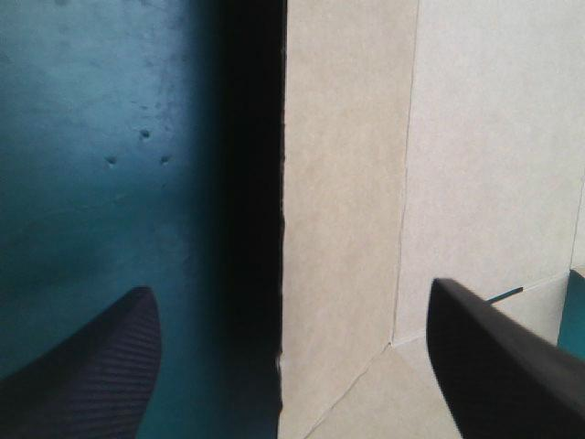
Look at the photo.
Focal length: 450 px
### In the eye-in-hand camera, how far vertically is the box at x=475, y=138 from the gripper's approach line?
15 millimeters up

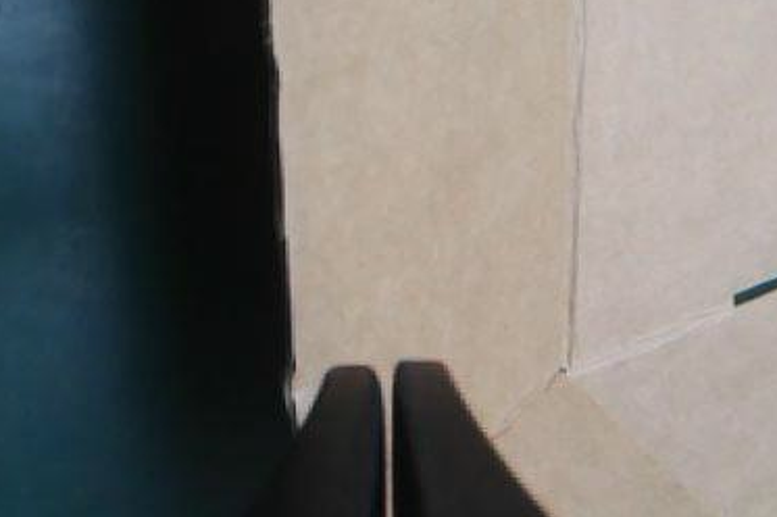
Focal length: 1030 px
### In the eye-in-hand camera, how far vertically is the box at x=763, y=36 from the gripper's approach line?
11 millimeters up

